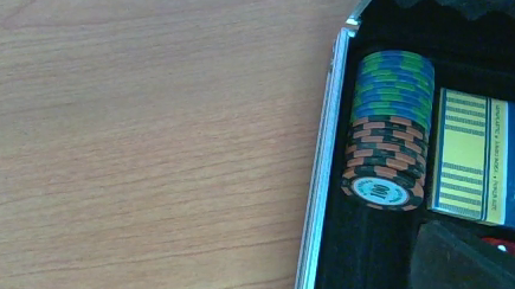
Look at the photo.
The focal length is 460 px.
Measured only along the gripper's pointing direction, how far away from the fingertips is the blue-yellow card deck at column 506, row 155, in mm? About 125 millimeters.
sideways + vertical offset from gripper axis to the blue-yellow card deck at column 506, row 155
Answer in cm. 15.5 centimeters right; 5.9 centimeters down.
